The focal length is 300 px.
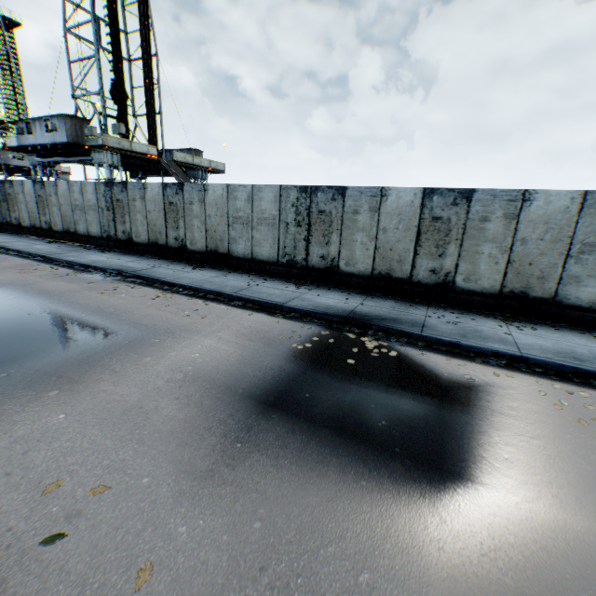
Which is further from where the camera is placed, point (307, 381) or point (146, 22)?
point (146, 22)

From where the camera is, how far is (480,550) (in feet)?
8.63

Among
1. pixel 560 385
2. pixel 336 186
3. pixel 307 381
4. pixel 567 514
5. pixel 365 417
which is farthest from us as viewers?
pixel 336 186

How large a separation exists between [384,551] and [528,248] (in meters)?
8.50

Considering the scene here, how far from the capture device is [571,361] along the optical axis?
5.92 meters

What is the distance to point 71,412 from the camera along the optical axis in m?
4.04

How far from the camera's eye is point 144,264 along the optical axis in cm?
1285

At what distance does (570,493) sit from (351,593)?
8.98 ft

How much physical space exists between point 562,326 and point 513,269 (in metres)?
1.92

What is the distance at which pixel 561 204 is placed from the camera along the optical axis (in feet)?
24.7

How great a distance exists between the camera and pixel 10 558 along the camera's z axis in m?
2.38

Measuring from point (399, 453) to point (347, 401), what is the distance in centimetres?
111

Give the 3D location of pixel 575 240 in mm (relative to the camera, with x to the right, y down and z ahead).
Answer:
(7065, -1456, 7574)

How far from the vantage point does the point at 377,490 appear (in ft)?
10.3

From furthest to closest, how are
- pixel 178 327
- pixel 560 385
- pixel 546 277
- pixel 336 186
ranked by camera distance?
pixel 336 186 → pixel 546 277 → pixel 178 327 → pixel 560 385

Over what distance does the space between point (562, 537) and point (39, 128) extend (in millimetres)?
32893

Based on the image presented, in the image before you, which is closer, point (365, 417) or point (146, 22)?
point (365, 417)

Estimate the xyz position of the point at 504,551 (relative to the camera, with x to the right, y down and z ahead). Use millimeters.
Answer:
(1821, 2240, 2631)

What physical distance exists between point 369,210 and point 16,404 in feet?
30.7

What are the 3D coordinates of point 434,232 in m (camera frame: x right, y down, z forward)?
(4.10, -1.97, 8.96)

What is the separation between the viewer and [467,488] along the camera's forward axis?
3.23m

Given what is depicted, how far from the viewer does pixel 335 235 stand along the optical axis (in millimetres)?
10352

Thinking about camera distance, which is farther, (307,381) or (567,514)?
(307,381)
